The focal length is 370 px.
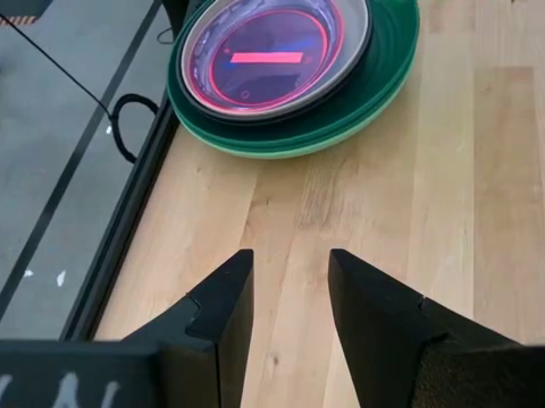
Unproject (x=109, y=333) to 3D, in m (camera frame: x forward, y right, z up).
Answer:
(0.329, -0.150, -0.119)

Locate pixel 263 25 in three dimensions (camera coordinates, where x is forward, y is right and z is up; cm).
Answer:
(39.1, -0.9, 19.0)

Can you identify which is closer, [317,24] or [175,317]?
[175,317]

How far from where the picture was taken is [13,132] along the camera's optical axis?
6.711ft

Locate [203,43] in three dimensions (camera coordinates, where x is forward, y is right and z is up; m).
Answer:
(0.397, -0.075, 0.174)

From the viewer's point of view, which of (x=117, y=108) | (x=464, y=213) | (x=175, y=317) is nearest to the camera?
(x=175, y=317)

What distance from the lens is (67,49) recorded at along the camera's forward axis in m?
2.301

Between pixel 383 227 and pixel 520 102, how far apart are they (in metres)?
0.174

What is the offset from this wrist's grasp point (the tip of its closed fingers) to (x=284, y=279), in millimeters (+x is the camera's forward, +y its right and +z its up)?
(206, 4, -44)

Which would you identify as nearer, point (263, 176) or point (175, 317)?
point (175, 317)

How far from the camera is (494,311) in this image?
0.880 feet

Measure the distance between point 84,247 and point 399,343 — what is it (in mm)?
1704

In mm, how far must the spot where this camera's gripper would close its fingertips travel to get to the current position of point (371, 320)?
36

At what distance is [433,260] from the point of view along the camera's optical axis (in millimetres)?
295

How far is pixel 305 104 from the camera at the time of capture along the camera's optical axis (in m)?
0.322

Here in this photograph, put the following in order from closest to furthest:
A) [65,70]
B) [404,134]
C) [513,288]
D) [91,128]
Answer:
[513,288] < [404,134] < [91,128] < [65,70]

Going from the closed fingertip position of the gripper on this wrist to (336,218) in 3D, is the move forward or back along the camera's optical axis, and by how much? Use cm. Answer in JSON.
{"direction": "forward", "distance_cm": 22.1}

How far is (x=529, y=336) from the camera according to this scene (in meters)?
0.256

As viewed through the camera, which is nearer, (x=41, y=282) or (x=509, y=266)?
(x=509, y=266)

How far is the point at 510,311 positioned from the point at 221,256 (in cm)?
23.1

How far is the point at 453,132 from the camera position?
13.48 inches

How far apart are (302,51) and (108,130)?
174.3cm

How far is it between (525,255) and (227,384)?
0.293m

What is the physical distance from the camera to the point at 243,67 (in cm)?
37.5

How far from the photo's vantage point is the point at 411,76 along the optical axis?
0.383 meters

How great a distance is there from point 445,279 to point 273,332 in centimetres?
14.1

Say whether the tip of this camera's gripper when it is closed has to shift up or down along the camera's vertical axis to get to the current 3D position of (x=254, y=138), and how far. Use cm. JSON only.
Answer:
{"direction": "up", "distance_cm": 7.9}
